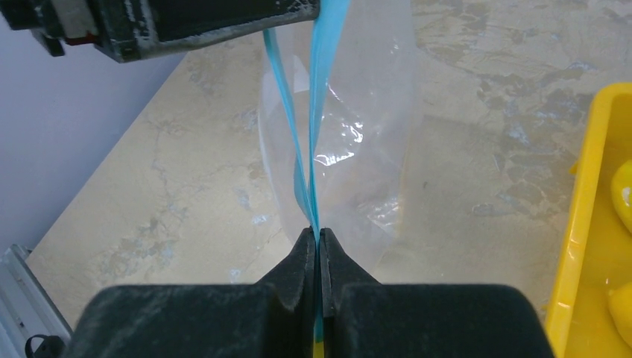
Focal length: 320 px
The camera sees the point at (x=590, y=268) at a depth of 0.26 meters.
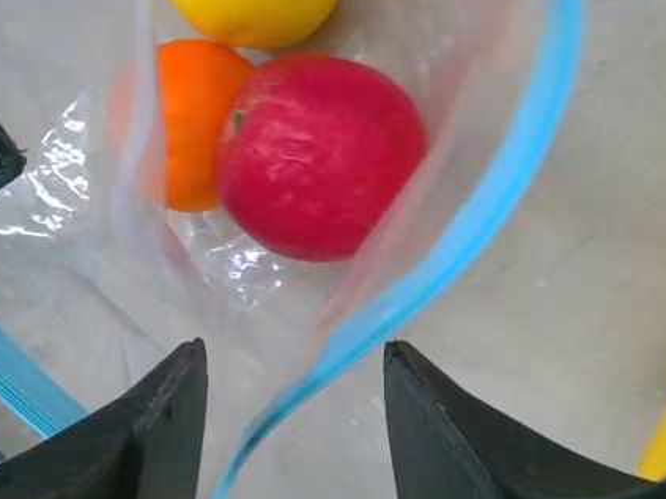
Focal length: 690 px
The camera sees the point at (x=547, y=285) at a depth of 0.27 meters.
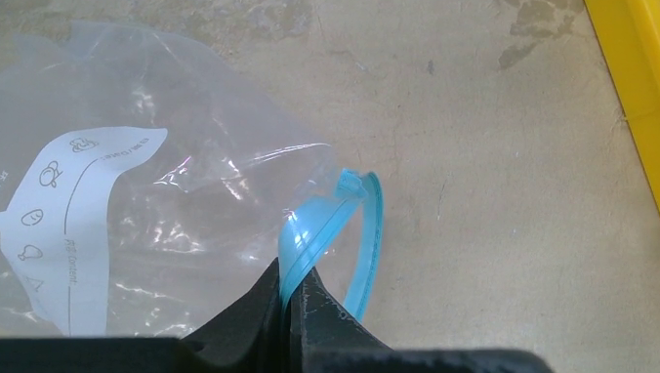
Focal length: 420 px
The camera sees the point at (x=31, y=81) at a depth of 0.31 meters.
